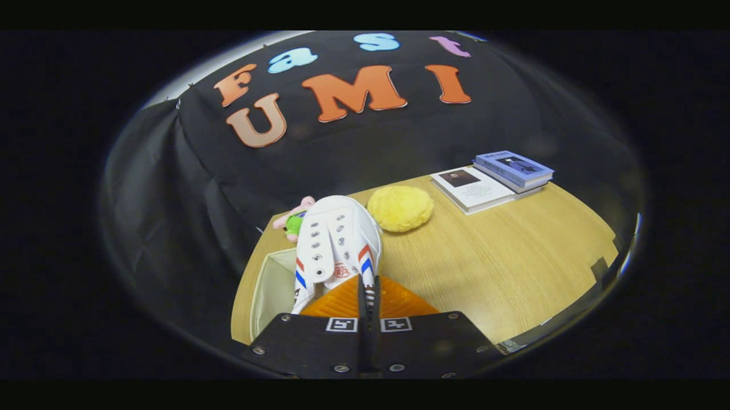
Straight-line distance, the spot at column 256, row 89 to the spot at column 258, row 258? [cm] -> 79 centimetres
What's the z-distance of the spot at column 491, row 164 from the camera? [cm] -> 53 centimetres
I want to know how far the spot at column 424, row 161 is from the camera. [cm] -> 80 centimetres
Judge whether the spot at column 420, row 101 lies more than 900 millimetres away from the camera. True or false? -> False
